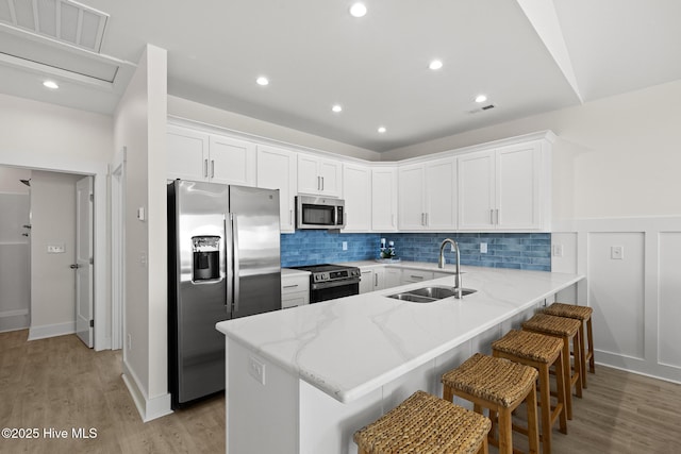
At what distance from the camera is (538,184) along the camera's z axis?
325cm

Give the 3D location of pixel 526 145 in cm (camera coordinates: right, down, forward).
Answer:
(191, -84, 333)

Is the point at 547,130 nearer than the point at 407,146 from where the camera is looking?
Yes

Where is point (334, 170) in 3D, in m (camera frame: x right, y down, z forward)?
(-0.07, -0.71, 4.09)

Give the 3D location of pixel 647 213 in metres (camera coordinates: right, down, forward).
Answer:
(2.77, -0.12, 2.92)

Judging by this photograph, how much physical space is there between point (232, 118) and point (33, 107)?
1915 millimetres

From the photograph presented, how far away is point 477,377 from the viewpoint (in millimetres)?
1519

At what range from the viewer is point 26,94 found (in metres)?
3.11

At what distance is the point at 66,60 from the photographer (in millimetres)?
2516

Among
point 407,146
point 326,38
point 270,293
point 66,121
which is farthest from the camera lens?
point 407,146

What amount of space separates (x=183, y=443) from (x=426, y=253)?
3498mm

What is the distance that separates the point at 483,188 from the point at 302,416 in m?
3.28

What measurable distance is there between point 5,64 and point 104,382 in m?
2.70

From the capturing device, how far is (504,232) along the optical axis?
3.63 m

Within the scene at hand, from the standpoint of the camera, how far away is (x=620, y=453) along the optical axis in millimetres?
1918

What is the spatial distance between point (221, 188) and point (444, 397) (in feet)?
6.87

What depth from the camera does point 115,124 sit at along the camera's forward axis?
3.55 metres

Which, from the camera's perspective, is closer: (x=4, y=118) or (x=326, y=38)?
(x=326, y=38)

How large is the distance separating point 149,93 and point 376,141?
304 cm

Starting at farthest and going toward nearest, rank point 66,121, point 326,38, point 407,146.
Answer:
point 407,146 → point 66,121 → point 326,38

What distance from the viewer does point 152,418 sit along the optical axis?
7.49ft

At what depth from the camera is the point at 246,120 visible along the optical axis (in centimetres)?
369
